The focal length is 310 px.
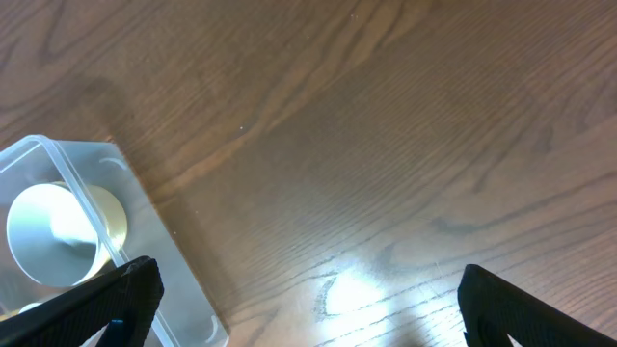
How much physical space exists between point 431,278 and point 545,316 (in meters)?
0.31

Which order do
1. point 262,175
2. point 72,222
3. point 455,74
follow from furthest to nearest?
1. point 72,222
2. point 262,175
3. point 455,74

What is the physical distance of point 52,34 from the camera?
386mm

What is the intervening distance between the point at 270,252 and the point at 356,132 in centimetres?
17.2

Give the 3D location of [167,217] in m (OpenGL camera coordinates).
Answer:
(-0.174, -0.057, -0.391)

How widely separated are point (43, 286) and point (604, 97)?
0.64 m

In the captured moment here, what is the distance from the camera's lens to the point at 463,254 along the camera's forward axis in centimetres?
33.3

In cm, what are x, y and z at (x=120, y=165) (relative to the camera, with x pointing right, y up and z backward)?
(-22.8, 0.9, -38.4)

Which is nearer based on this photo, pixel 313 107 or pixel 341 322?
pixel 313 107

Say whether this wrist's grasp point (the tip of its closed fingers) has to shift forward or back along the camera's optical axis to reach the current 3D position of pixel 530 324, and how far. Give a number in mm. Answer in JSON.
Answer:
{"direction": "back", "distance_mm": 30}

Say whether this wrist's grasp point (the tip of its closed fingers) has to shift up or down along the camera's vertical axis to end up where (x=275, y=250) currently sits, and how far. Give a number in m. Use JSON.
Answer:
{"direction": "down", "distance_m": 0.058}

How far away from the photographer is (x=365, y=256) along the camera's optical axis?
1.158 feet

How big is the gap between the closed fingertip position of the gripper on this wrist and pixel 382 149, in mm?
260

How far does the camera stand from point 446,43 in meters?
0.31

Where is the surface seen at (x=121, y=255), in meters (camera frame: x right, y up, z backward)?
(-0.181, -0.082, -0.305)

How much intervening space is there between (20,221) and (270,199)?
28.5 centimetres

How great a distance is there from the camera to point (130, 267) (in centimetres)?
8.8

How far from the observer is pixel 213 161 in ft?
1.21

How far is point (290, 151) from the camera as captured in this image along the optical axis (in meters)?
0.35

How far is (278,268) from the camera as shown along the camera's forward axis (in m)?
0.37

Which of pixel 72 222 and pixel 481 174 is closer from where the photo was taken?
pixel 481 174

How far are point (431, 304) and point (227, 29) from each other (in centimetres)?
38.1

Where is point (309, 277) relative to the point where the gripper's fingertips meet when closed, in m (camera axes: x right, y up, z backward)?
(0.005, -0.089, -0.273)

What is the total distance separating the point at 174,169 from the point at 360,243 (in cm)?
23.8

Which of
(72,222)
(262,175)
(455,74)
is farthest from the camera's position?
(72,222)

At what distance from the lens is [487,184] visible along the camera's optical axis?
1.050 feet

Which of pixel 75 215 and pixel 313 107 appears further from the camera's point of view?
pixel 75 215
